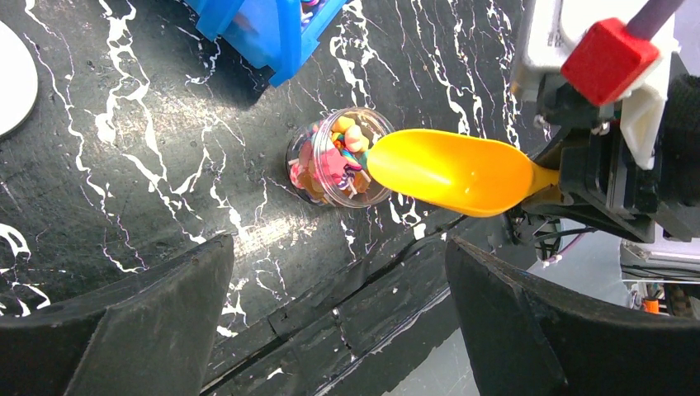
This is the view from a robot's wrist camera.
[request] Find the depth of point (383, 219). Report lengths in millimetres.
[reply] about 382 mm
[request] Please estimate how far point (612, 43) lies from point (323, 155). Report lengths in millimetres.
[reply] about 196 mm
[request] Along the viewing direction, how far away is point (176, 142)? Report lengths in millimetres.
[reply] about 271 mm
